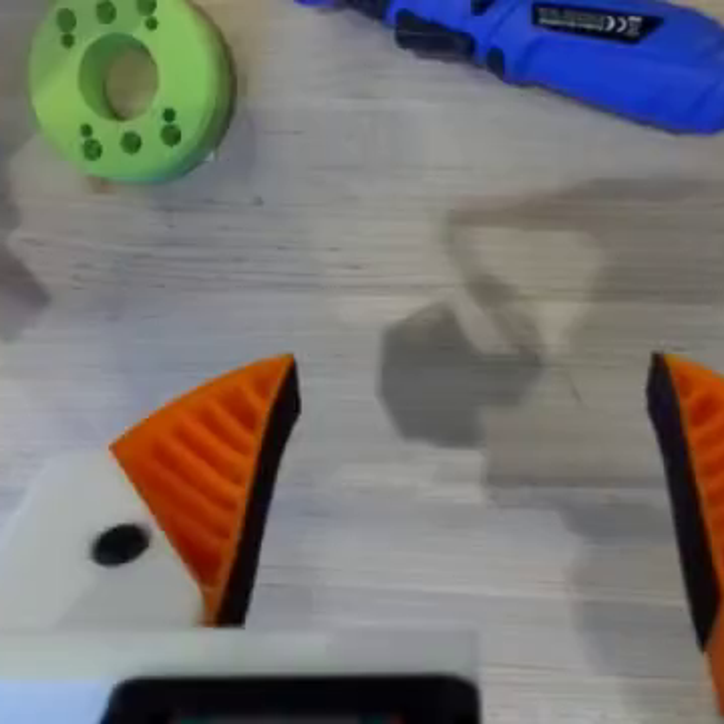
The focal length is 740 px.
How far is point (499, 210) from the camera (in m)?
0.340
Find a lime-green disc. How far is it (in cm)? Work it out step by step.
Position in the image: (143, 149)
Edges: (31, 91), (232, 91)
Size in pixels = 232 - 31 = 201 px
Actual size ~ 9.1 cm
Depth = focal length * actual size / size in pixels = 740 * 9.1 / 201 = 33.5 cm
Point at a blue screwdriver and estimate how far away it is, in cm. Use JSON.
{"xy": [640, 57], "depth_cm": 28.9}
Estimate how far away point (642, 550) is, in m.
0.353
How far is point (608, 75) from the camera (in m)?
0.294
